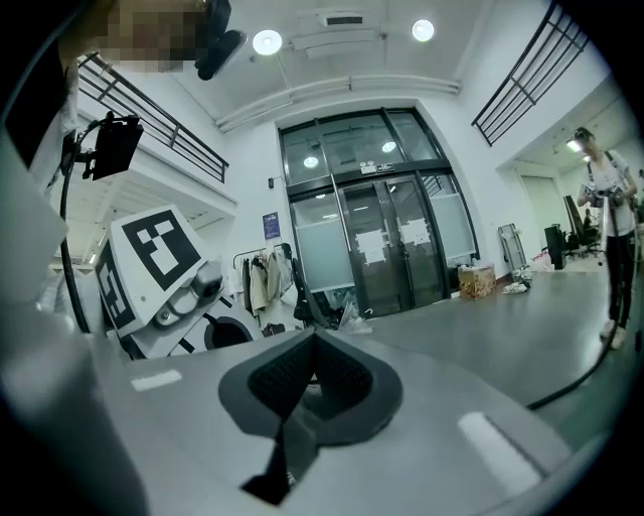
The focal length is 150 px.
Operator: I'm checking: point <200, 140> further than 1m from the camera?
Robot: yep
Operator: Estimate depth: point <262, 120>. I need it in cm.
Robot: Around 283cm.
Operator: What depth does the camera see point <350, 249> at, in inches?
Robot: It's about 105in away.
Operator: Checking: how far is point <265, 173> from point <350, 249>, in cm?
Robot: approx 221cm
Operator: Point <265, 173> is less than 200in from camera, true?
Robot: yep
